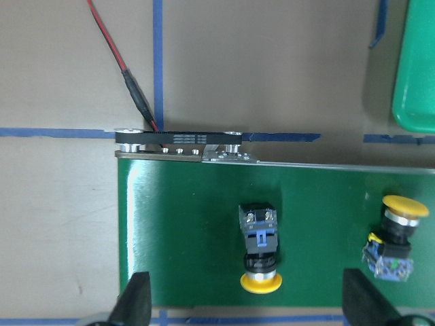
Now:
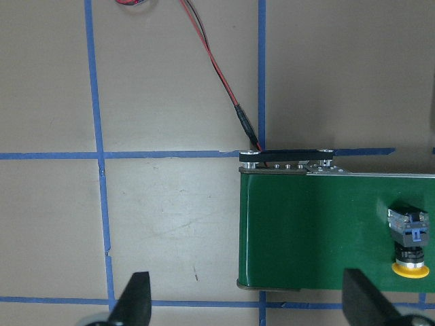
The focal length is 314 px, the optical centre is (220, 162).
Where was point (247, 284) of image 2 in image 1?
hidden
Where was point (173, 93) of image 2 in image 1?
[42, 51]
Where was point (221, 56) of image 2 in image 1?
[106, 6]
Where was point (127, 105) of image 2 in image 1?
out of view
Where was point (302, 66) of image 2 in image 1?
[210, 25]
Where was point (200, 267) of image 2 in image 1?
[83, 278]
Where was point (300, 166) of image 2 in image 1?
[199, 152]
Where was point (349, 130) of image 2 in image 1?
[267, 109]
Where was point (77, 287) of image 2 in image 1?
out of view
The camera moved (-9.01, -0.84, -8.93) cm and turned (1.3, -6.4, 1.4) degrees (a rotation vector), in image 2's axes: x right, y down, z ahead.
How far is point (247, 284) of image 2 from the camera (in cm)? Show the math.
Same point in image 1: hidden, so can't triangulate
Depth: about 40.9 cm
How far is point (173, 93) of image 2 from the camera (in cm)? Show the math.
Same point in image 1: (42, 51)
Lens distortion: small
Without the rotation = (42, 51) rotated by (-1.3, 6.4, -1.4) degrees = (84, 68)
Shift in x = 84 - 173 = -89 px
Pixels from centre = 84 - 220 = -136 px
Depth = (focal length * move right - pixels from centre * move ahead) / shift = (314 * (-9.01) - (-136) * (-8.93)) / (-89) = (-2829.14 - 1214.48) / (-89) = -4043.62 / (-89) = 45.4 cm
